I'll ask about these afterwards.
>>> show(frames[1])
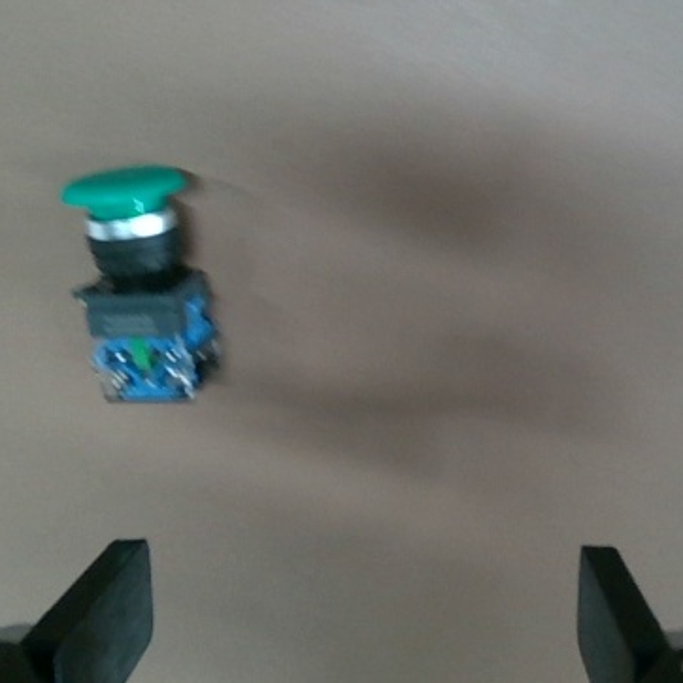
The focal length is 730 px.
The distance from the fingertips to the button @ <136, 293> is 13.1cm.
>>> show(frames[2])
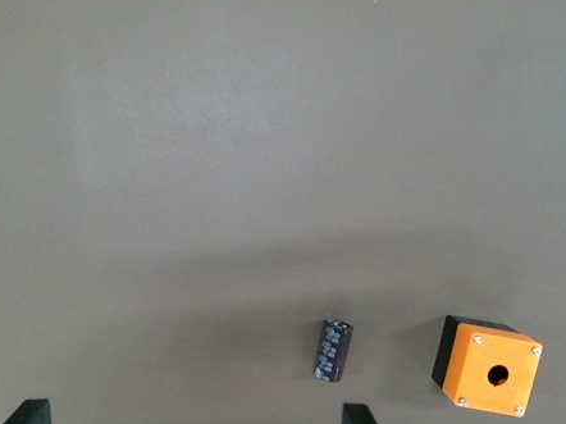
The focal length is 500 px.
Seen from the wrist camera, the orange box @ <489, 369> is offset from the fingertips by 27.6cm right.
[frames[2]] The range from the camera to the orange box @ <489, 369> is 50.3cm.
